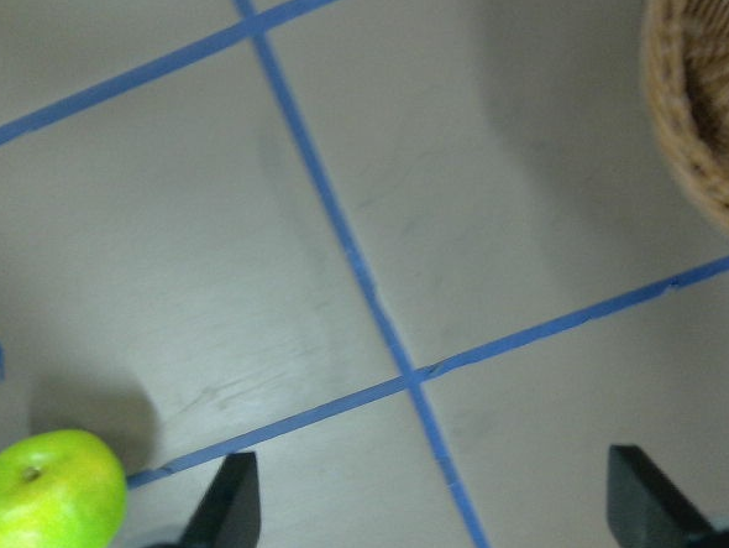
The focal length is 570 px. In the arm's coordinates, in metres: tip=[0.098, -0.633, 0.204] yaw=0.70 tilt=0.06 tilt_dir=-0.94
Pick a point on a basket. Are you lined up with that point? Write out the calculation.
Basket: at (712, 12)
Going straight down, the gripper lands at: (407, 290)
Offset right in the image: about 0.174 m
Offset up in the image: about 0.158 m
Image right, in the arm's axes = (cos(yaw), sin(yaw)) = (cos(0.70), sin(0.70)) = (0.765, 0.644)
Image up, in the arm's axes = (-sin(yaw), cos(yaw)) = (-0.644, 0.765)
Move = offset right * image right + offset up * image up = 0.174 * (0.765, 0.644) + 0.158 * (-0.644, 0.765) = (0.031, 0.233) m
New position = tip + move = (0.098, -0.633) + (0.031, 0.233) = (0.129, -0.400) m
Distance to move = sqrt(0.031^2 + 0.233^2) = 0.235 m
Lined up (within 0.02 m)? 0.235 >= 0.02, so no
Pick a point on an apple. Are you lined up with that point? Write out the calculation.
Apple: at (56, 483)
Going straight down, the gripper lands at: (407, 290)
Offset right in the image: about -0.207 m
Offset up in the image: about -0.099 m
Image right, in the arm's axes = (cos(yaw), sin(yaw)) = (cos(0.70), sin(0.70)) = (0.765, 0.644)
Image up, in the arm's axes = (-sin(yaw), cos(yaw)) = (-0.644, 0.765)
Move = offset right * image right + offset up * image up = -0.207 * (0.765, 0.644) + (-0.099) * (-0.644, 0.765) = (-0.095, -0.209) m
New position = tip + move = (0.098, -0.633) + (-0.095, -0.209) = (0.003, -0.842) m
Distance to move = sqrt((-0.095)^2 + (-0.209)^2) = 0.230 m
Lined up (within 0.02 m)? 0.230 >= 0.02, so no
